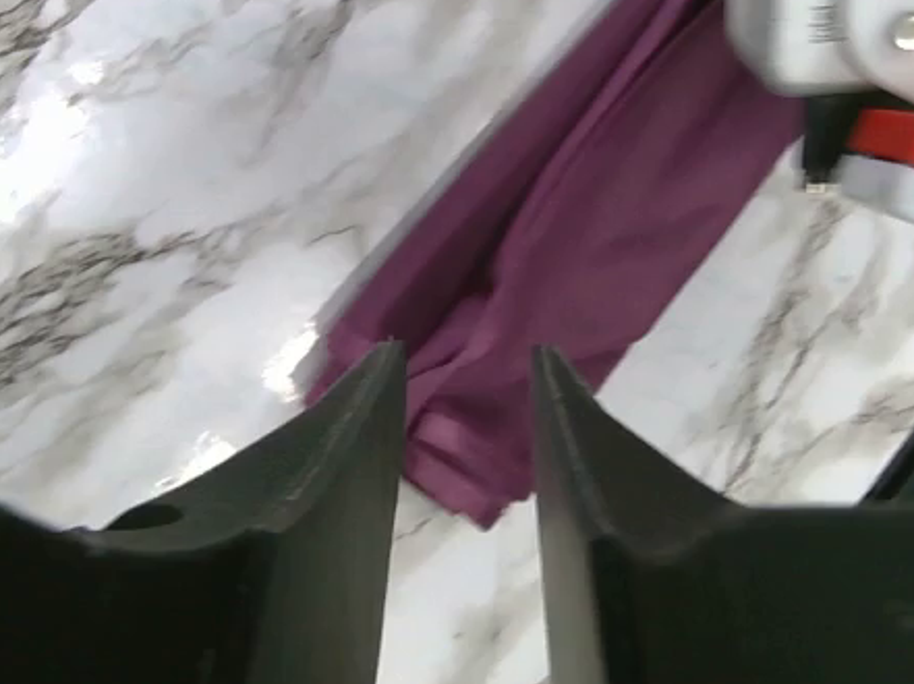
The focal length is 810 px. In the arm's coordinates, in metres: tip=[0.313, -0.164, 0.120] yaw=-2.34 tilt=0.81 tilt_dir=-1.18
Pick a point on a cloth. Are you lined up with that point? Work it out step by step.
Cloth: pixel (579, 220)
Spot straight below the gripper: (343, 275)
Offset right in the image ≈ 0.070 m
Offset up in the image ≈ 0.016 m
Image right, in the arm's axes = (cos(yaw), sin(yaw)) = (cos(-2.34), sin(-2.34)) = (-0.696, -0.718)
Image up, in the arm's axes = (-sin(yaw), cos(yaw)) = (0.718, -0.696)
Move = offset right * image right + offset up * image up = 0.070 * (-0.696, -0.718) + 0.016 * (0.718, -0.696) = (-0.037, -0.061) m
Goal = tip + move = (0.313, -0.164) + (-0.037, -0.061) = (0.276, -0.225) m
Length of the move = sqrt((-0.037)^2 + (-0.061)^2) = 0.071 m
Lined up (within 0.02 m)? 0.071 >= 0.02, so no
